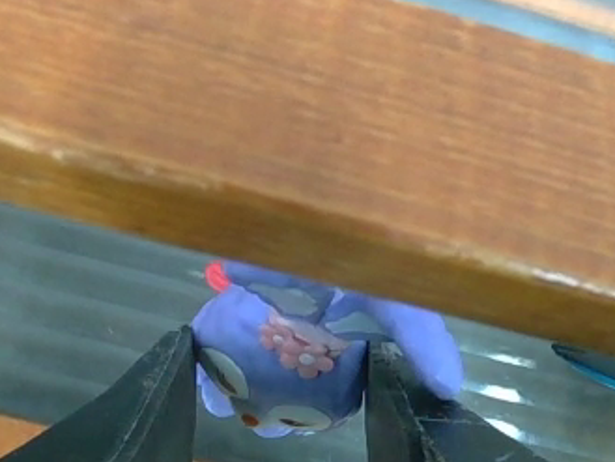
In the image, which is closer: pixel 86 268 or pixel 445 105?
pixel 445 105

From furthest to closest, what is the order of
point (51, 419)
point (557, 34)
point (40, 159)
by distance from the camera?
point (557, 34), point (51, 419), point (40, 159)

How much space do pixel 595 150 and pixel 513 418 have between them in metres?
0.165

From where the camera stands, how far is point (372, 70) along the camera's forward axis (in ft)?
0.161

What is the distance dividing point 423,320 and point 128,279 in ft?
0.350

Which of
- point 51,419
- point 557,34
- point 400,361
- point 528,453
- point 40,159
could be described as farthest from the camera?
point 557,34

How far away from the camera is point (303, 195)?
0.044 m

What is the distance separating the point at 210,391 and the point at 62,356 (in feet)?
0.192

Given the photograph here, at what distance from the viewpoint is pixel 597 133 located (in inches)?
2.01

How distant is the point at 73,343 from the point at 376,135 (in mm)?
154

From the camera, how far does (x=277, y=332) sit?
0.127 meters

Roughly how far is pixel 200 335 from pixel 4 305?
0.073 m

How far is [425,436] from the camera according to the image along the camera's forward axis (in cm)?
9.1

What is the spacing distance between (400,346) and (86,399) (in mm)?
104

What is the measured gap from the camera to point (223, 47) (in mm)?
47

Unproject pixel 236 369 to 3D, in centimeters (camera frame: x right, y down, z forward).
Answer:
(-1.3, 2.5, 13.2)

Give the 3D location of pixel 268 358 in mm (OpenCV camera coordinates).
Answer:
(-7, 23, 129)

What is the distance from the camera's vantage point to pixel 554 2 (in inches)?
9.29

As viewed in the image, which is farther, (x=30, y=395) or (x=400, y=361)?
(x=30, y=395)

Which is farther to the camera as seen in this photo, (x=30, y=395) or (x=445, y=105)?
(x=30, y=395)

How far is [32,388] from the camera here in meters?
0.176

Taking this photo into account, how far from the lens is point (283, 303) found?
0.410 feet

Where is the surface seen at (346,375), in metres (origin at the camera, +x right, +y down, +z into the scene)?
(0.007, 0.026, 0.129)
